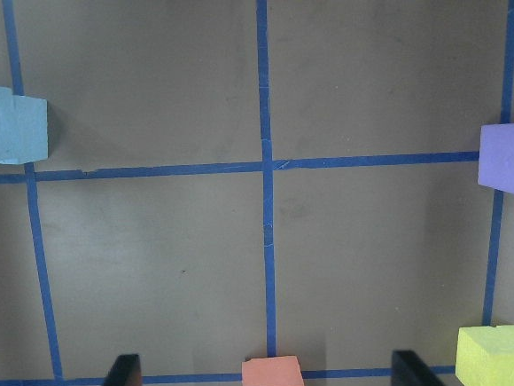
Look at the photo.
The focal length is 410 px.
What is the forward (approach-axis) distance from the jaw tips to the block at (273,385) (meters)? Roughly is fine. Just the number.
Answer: 0.24
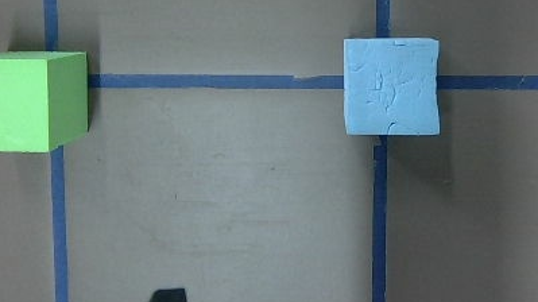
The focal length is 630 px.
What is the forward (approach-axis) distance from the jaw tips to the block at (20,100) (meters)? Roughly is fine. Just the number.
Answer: 0.24
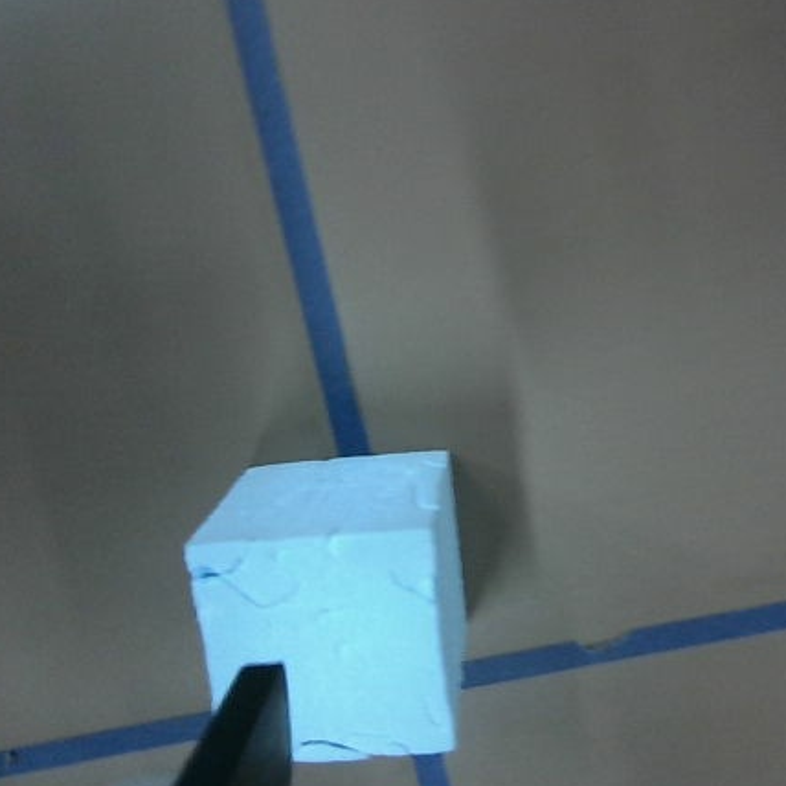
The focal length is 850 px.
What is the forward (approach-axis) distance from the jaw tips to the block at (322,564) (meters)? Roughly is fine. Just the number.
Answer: 0.04
